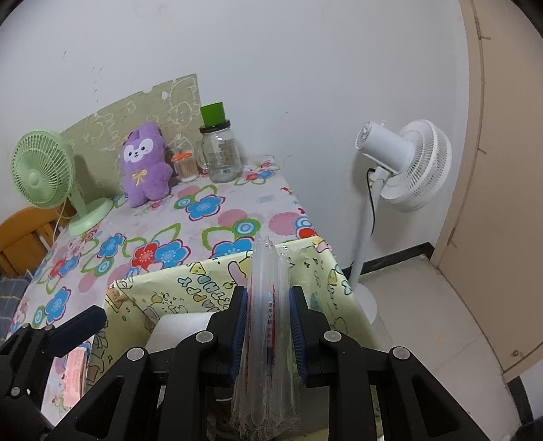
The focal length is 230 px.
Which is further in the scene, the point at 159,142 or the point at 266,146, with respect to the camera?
the point at 266,146

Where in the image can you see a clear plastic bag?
(269, 337)

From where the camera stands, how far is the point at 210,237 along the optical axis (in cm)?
36.1

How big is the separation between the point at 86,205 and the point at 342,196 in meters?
0.872

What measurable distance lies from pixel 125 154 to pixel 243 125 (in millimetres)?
332

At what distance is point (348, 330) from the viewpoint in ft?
0.414

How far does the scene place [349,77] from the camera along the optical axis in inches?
22.04

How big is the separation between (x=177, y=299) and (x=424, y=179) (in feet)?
1.845

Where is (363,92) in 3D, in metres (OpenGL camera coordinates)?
(0.289, 0.408, -0.593)

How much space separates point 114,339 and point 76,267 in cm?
36.0

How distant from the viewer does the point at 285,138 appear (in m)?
0.643

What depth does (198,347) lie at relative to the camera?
0.221 feet

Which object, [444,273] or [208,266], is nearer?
[208,266]

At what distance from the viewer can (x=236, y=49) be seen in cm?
47.3

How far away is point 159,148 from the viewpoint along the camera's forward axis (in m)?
0.507

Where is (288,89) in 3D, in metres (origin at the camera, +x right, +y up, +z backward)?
(0.048, 0.370, -0.564)

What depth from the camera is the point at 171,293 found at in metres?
0.176

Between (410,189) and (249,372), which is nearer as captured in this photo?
(249,372)
